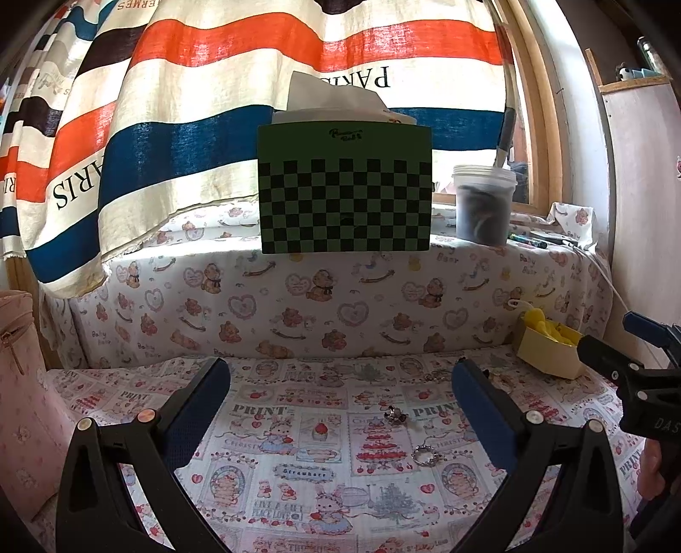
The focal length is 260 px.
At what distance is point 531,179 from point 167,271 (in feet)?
2.231

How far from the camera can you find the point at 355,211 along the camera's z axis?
9.67 inches

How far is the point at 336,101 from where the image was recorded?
257 mm

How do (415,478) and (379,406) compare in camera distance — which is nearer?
(415,478)

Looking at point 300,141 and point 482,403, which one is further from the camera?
point 300,141

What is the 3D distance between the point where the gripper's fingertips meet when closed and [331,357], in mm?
202

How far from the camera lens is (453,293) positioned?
301mm

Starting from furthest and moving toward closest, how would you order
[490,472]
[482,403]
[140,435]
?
[490,472] → [482,403] → [140,435]

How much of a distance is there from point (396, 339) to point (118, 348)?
1.436 ft

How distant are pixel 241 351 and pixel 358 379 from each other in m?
0.153

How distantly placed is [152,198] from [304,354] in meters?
0.252

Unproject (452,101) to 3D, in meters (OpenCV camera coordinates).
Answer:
(0.152, -0.244, 0.263)

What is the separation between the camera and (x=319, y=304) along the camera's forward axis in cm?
30.0

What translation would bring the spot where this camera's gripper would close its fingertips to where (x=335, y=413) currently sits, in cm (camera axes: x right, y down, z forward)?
(-0.3, 8.7, 9.6)

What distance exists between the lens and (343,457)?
176mm

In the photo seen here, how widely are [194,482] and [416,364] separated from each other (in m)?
0.271

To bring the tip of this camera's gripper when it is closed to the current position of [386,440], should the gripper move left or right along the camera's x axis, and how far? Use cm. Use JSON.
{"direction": "right", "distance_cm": 4.1}

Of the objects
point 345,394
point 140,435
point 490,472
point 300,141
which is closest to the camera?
point 140,435

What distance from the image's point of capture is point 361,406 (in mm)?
237

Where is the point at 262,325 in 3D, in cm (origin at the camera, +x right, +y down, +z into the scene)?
(-9.2, 4.9, 30.4)

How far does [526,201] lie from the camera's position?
1.458 feet

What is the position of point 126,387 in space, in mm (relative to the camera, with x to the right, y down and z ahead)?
(-279, 136, 238)

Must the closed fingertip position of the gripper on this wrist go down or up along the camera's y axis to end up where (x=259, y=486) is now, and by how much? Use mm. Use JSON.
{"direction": "down", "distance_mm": 112}

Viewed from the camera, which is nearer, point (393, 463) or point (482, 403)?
point (482, 403)

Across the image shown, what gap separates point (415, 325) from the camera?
314 mm

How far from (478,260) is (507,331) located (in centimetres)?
12.9

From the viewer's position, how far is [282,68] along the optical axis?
23.7 cm
